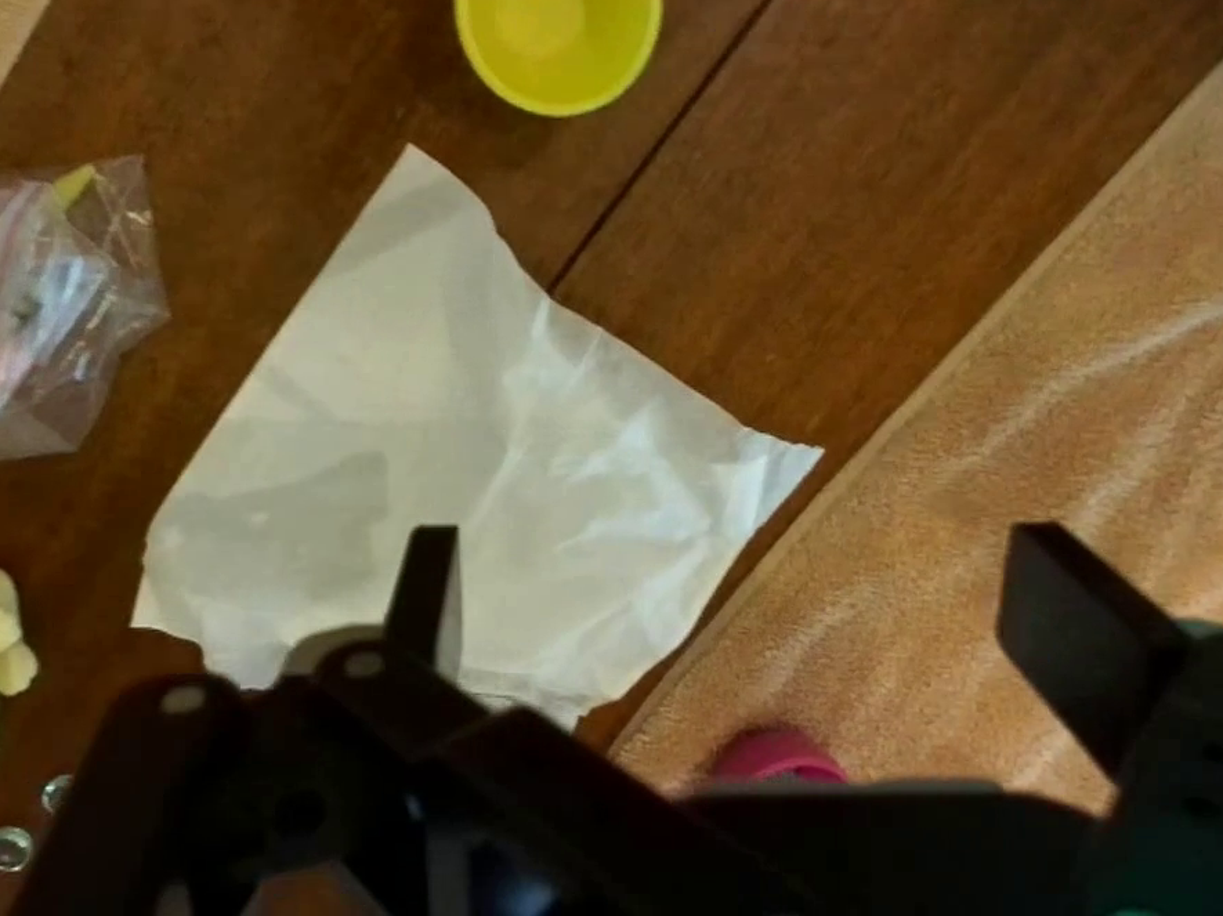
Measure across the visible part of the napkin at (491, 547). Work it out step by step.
True size ≈ 19.5 cm
Endpoints: (253, 370), (653, 668)
Size in the image = √((653 − 253)² + (668 − 370)²) = 499 px
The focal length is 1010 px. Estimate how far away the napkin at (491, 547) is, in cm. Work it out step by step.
Distance = focal length × true size ÷ size in the image = 1010 × 19.5 ÷ 499 = 39.5 cm
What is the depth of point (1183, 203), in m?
0.385
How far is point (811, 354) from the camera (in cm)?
38.6
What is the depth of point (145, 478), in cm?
36.2
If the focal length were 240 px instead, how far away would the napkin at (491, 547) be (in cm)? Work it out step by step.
Distance = focal length × true size ÷ size in the image = 240 × 19.5 ÷ 499 = 9.4 cm
